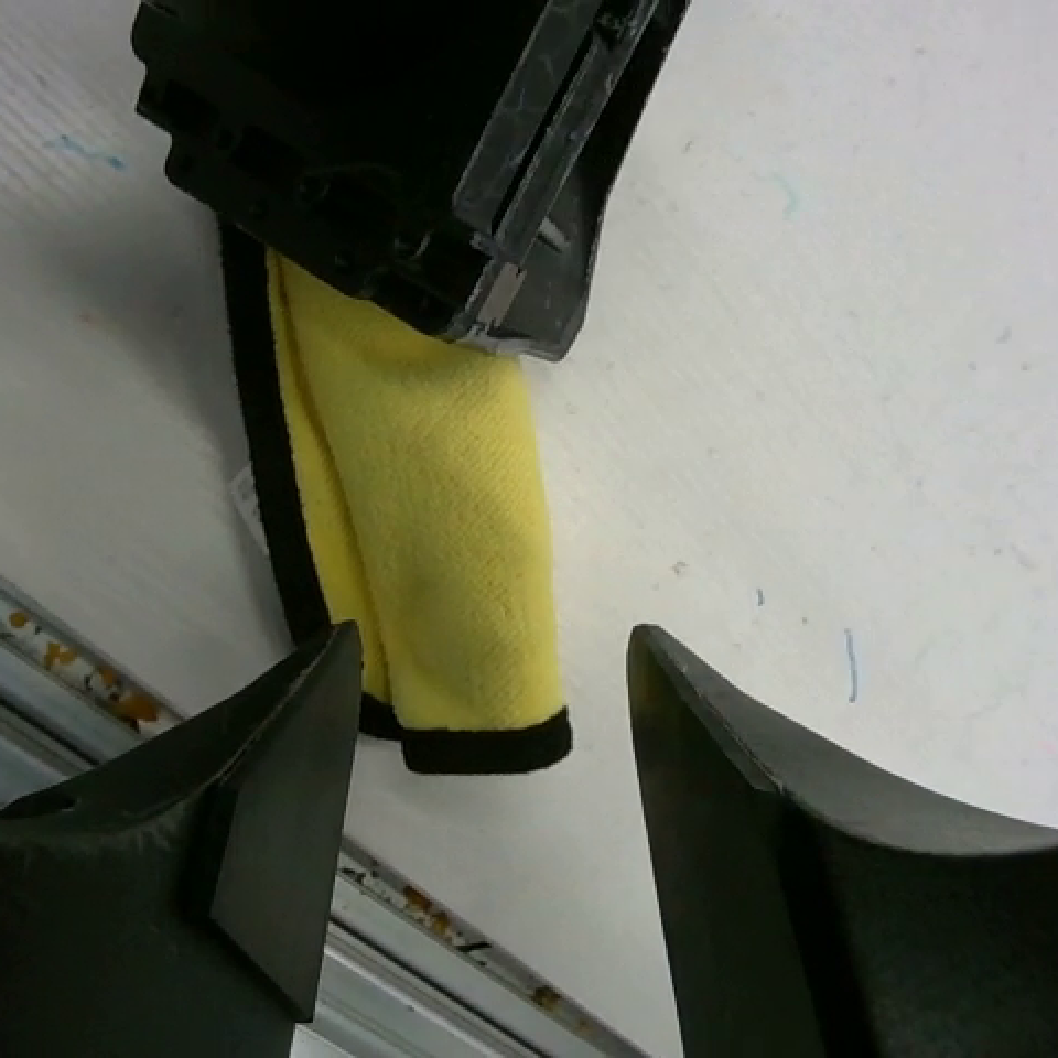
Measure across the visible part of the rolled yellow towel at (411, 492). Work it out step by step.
True size ≈ 6.4 cm
Edges: (262, 515), (541, 473)
Size in the image = √((541 - 262)² + (515 - 473)²) = 282 px
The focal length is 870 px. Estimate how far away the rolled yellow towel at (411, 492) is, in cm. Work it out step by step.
Depth = focal length × true size / size in the image = 870 × 6.4 / 282 = 19.7 cm
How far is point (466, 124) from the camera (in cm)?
11.2
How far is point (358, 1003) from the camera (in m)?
0.217
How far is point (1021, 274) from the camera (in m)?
0.309
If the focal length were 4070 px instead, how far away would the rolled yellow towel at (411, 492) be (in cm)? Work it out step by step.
Depth = focal length × true size / size in the image = 4070 × 6.4 / 282 = 92.4 cm
